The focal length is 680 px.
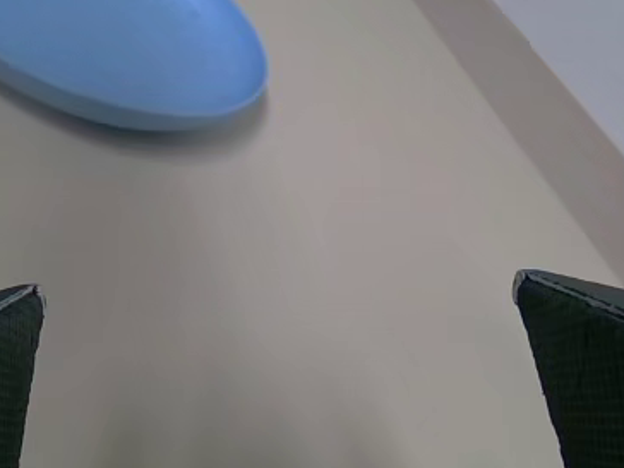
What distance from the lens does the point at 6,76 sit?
10.26 inches

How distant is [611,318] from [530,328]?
2.2 cm

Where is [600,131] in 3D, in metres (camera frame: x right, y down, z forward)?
(0.292, -0.104, 0.737)

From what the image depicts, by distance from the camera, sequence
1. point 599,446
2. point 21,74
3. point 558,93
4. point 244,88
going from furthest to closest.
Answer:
point 558,93 > point 244,88 > point 21,74 > point 599,446

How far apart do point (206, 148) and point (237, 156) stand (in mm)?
18

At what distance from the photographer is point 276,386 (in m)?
0.260

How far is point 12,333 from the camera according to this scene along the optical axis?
8.4 centimetres

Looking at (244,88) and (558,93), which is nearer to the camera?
(244,88)

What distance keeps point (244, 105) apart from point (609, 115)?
1.730 ft

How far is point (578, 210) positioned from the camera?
0.562m

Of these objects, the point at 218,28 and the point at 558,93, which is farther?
the point at 558,93

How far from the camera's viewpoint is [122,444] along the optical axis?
0.205 m

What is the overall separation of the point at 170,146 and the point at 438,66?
1.138 ft

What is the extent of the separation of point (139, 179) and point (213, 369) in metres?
0.093

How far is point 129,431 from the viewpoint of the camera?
0.210m

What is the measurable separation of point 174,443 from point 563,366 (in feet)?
0.509

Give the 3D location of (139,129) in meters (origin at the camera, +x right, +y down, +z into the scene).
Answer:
(-0.076, -0.046, 0.295)

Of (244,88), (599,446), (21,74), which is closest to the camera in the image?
(599,446)

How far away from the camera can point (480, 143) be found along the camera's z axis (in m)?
0.538

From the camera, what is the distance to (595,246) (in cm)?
53.4

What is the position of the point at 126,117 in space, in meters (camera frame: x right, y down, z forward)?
(-0.080, -0.050, 0.284)

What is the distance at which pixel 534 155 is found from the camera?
587 mm
